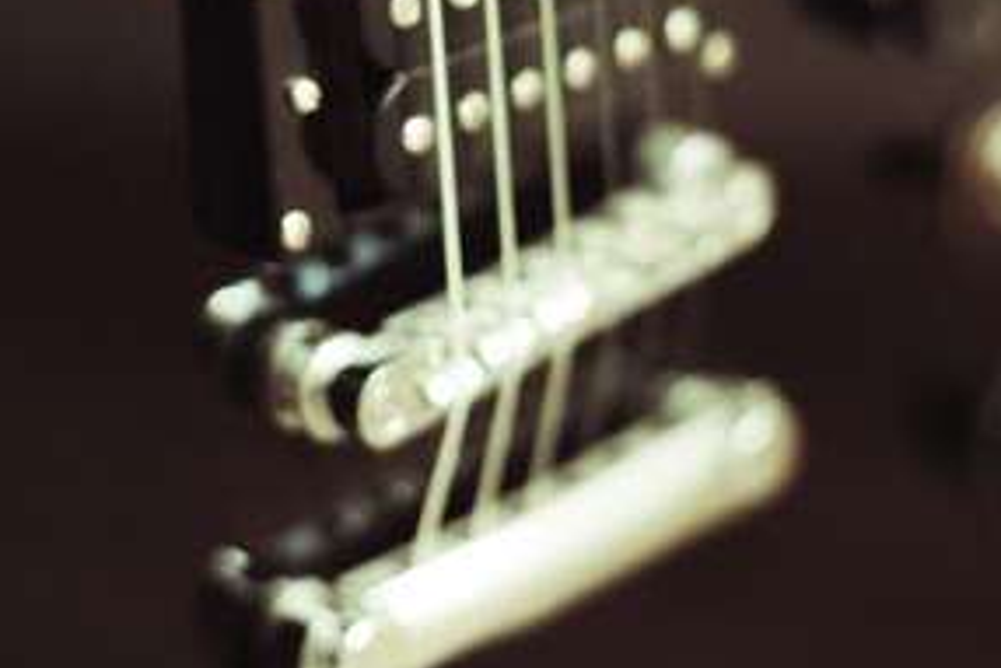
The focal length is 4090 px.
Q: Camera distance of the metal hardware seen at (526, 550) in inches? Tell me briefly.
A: Looks like 26.1 inches.
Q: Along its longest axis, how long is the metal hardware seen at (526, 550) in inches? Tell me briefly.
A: 3.5 inches, roughly.
